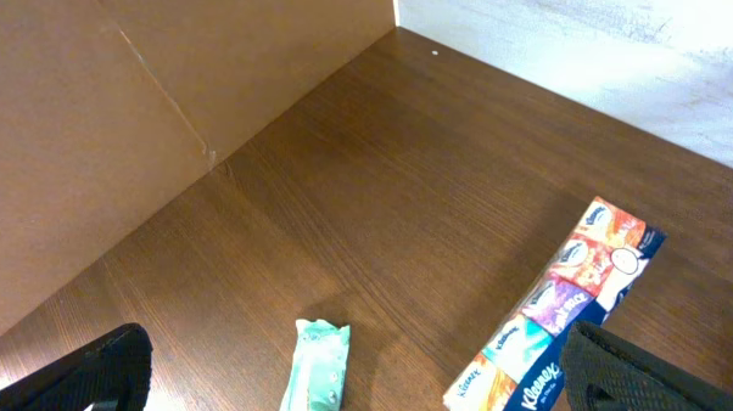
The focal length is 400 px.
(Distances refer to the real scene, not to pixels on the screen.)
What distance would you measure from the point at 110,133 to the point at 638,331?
2.067 feet

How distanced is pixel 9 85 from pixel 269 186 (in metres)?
0.297

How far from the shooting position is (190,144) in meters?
0.566

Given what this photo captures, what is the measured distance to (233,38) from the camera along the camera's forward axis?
0.524 metres

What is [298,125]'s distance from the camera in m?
0.639

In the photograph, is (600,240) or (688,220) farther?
(688,220)

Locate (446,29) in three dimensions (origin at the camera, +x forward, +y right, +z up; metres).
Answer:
(0.662, 0.134, 0.296)

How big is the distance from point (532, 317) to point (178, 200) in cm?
50.7

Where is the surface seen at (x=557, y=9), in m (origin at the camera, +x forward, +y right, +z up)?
(0.499, 0.244, 0.252)

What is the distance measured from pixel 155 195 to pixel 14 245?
16.4 centimetres

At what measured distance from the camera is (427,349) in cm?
42.0

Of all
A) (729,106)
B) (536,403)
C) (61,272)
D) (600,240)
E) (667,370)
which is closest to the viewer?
(667,370)

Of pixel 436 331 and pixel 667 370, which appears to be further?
pixel 436 331

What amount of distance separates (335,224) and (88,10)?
0.350 m

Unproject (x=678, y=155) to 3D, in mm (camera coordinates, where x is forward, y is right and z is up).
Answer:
(494, 399, 65)

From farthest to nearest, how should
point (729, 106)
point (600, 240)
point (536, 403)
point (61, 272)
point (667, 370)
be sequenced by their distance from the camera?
point (61, 272), point (729, 106), point (600, 240), point (536, 403), point (667, 370)

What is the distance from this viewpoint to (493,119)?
0.577 m

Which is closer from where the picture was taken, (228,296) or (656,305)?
(656,305)

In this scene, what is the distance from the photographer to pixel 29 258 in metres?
0.493

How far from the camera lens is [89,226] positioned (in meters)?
0.525

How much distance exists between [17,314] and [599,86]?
0.833m

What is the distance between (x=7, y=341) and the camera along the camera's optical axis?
515 mm

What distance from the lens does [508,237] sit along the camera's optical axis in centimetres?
47.3
